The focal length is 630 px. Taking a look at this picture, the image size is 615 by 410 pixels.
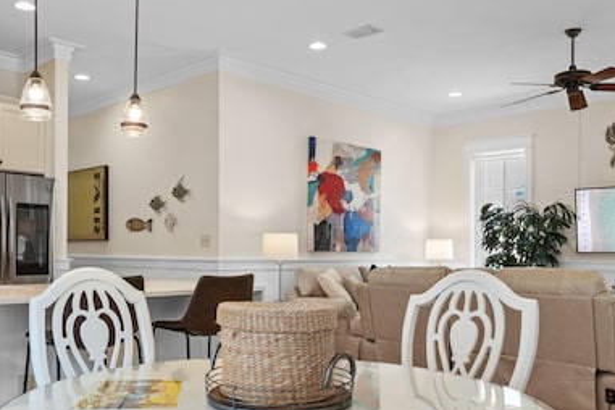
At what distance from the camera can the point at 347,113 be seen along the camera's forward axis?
694 cm

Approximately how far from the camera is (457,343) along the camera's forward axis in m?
2.09

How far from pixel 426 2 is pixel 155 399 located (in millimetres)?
3838

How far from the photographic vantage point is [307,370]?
1.29 m

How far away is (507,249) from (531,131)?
4.63 feet

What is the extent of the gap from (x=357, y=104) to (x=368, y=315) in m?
3.20

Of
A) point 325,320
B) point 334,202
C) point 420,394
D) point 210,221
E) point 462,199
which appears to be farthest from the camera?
point 462,199

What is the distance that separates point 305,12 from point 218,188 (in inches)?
65.8

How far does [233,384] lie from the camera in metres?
1.31

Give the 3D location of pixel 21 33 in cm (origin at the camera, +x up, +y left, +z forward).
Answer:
(135, 225, 495)

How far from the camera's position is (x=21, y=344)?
294 centimetres

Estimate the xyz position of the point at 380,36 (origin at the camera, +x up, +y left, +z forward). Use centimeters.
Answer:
(136, -58, 524)

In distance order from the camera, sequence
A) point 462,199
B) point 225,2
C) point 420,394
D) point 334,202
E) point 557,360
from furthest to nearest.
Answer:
point 462,199, point 334,202, point 225,2, point 557,360, point 420,394

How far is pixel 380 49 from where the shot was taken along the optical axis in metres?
5.56

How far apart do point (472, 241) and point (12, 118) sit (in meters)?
5.30

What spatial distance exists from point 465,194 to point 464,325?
5.88 m

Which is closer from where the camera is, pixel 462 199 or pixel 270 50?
pixel 270 50

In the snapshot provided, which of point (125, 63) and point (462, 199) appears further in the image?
point (462, 199)

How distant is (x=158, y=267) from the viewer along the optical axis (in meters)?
6.00

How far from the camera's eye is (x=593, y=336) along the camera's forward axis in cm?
342

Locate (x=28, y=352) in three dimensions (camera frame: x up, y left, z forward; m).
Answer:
(-0.70, 1.33, 2.90)

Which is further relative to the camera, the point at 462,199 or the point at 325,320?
the point at 462,199

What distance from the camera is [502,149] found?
7566 mm
